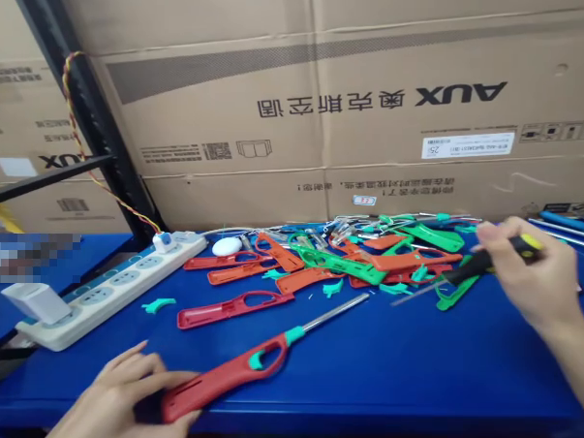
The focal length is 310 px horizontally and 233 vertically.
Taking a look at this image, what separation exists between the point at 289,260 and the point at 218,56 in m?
0.440

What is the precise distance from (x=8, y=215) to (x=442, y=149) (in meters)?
0.939

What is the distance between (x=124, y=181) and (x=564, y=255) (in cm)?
67.0

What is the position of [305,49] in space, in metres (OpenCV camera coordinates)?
(0.021, -0.332, 0.428)

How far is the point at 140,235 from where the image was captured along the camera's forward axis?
0.681 meters

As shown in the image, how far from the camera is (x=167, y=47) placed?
0.442m

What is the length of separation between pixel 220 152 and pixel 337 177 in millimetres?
222

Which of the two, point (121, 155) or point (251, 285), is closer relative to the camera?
point (251, 285)

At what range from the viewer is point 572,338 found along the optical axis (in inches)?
9.09

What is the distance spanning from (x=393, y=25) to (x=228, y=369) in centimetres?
59.4

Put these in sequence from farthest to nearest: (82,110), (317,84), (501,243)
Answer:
1. (82,110)
2. (317,84)
3. (501,243)

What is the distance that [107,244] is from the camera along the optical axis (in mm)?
679

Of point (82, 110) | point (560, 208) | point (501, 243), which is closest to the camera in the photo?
point (501, 243)

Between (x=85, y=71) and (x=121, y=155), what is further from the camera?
(x=121, y=155)

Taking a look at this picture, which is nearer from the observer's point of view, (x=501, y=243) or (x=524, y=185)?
(x=501, y=243)

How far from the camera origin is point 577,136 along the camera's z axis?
1.572 feet

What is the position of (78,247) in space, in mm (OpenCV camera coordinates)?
(-449, 76, 686)

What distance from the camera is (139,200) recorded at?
646 millimetres

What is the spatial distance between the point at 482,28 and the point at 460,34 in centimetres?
2.9

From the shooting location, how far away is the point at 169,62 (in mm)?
460

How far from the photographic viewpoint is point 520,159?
1.671 feet

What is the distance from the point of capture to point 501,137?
1.595ft

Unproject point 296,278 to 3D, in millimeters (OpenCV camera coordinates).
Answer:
(8, 118, 486)
